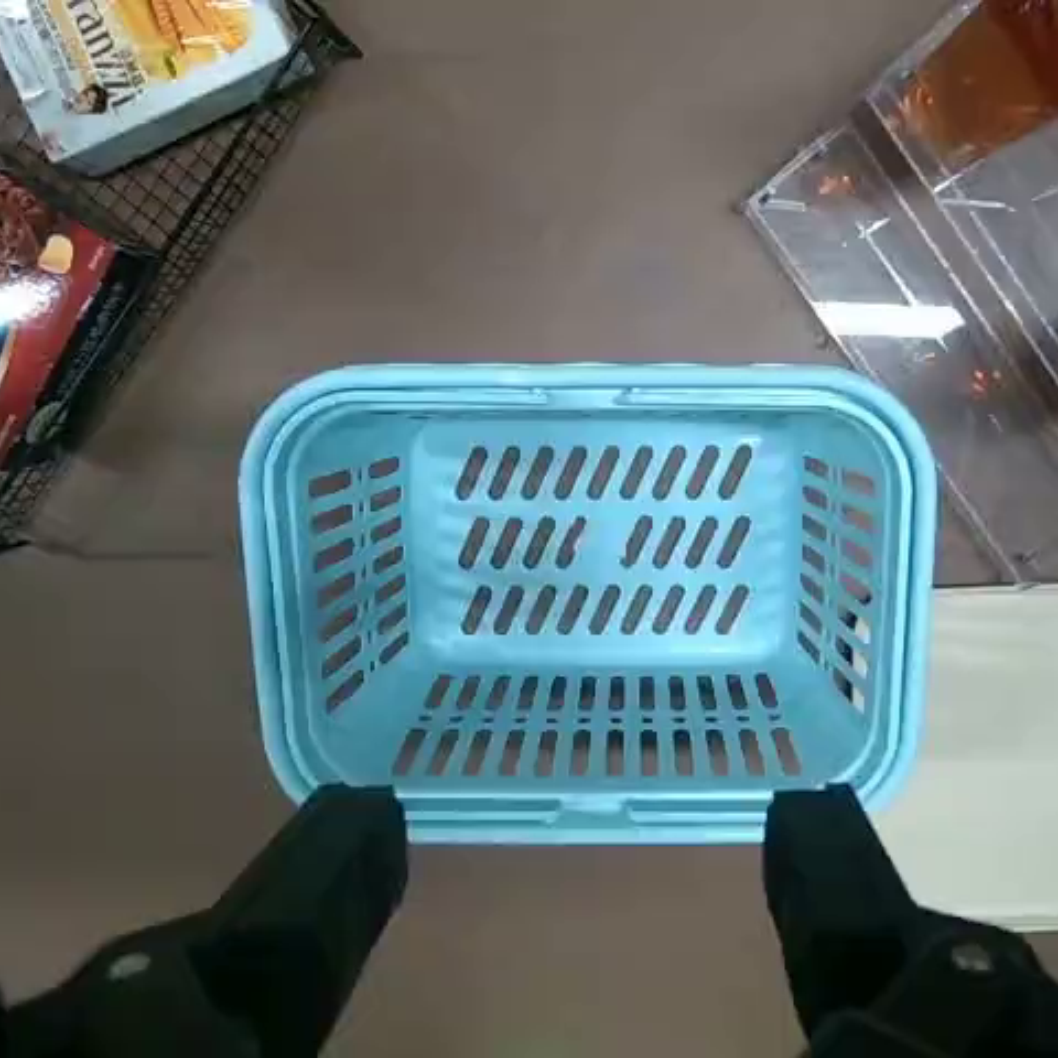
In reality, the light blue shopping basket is 12.7 inches wide.
